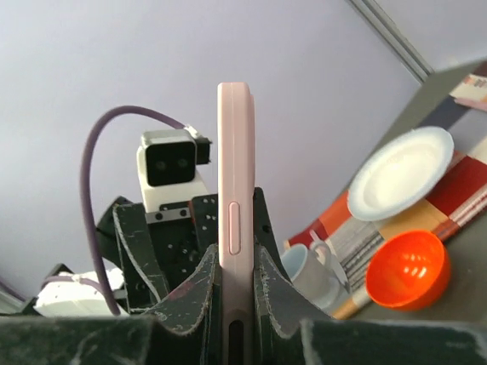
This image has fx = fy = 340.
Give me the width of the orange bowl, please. ~109 millimetres.
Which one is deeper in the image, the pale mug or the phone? The pale mug.
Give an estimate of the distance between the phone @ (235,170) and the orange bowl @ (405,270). ~411 millimetres.
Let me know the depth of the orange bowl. ~447 millimetres.
